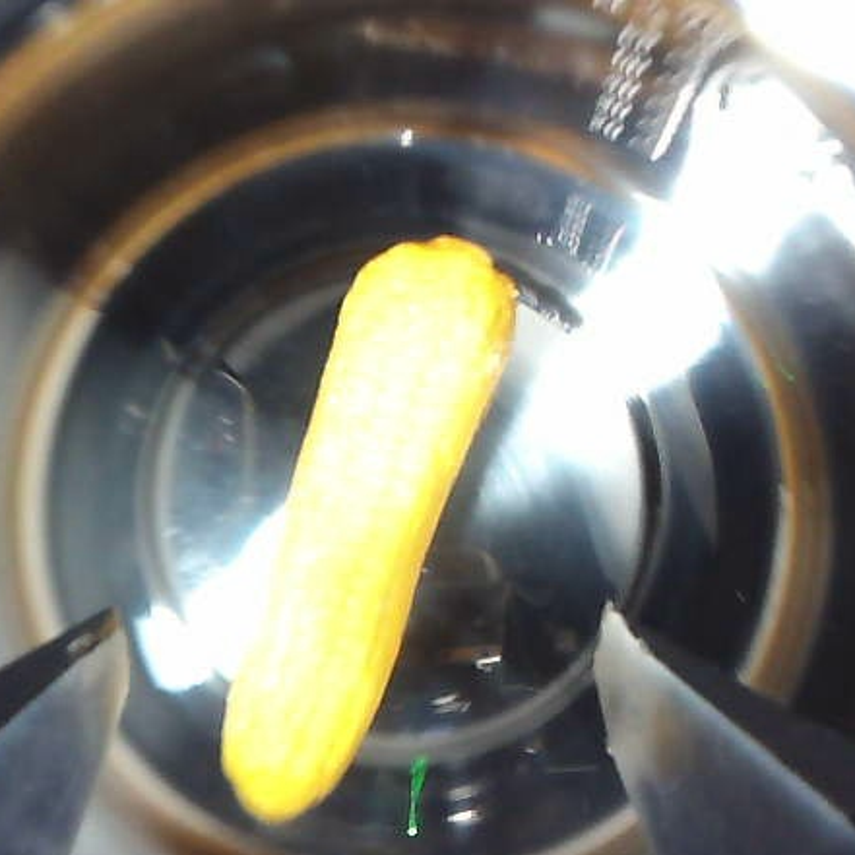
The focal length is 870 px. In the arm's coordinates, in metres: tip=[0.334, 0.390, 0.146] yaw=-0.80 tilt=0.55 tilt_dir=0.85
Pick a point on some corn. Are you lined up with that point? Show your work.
Corn: pixel (377, 512)
Going straight down, the gripper lands at: (370, 628)
Gap right in the picture ≈ 0.001 m
Gap up in the picture ≈ 0.024 m
Picture right, in the arm's axes = (cos(yaw), sin(yaw)) = (cos(-0.80), sin(-0.80)) = (0.697, -0.717)
Picture up, in the arm's axes = (-sin(yaw), cos(yaw)) = (0.717, 0.697)
Move = gap right × picture right + gap up × picture up = 0.001 × (0.697, -0.717) + 0.024 × (0.717, 0.697) = (0.018, 0.016) m
Goal = tip + move = (0.334, 0.390) + (0.018, 0.016) = (0.352, 0.406) m
Length of the move = √(0.018² + 0.016²) = 0.024 m
Lined up (within 0.02 m)? 0.024 ≥ 0.02, so no
